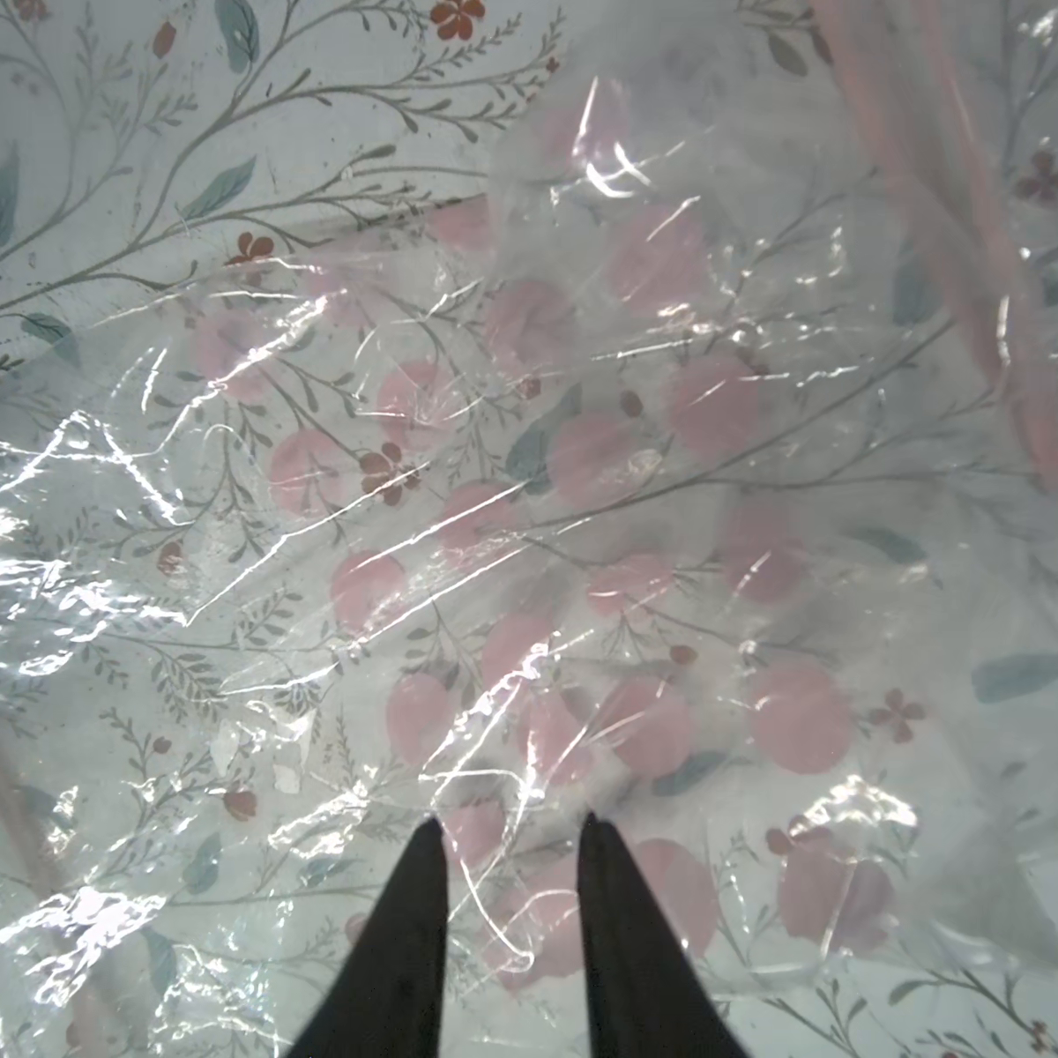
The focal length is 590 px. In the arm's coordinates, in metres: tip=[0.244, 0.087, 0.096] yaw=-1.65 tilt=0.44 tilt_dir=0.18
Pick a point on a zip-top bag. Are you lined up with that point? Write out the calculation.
Zip-top bag: pixel (525, 512)
Spot straight below the gripper: (558, 683)
Gap right in the image ~ -0.011 m
Gap up in the image ~ 0.049 m
Image right, in the arm's axes = (cos(yaw), sin(yaw)) = (cos(-1.65), sin(-1.65)) = (-0.079, -0.997)
Image up, in the arm's axes = (-sin(yaw), cos(yaw)) = (0.997, -0.079)
Move = gap right * image right + gap up * image up = -0.011 * (-0.079, -0.997) + 0.049 * (0.997, -0.079) = (0.050, 0.007) m
Target = tip + move = (0.244, 0.087) + (0.050, 0.007) = (0.294, 0.094) m
Length of the move = sqrt(0.050**2 + 0.007**2) = 0.050 m
Lined up (within 0.02 m)? 0.050 >= 0.02, so no
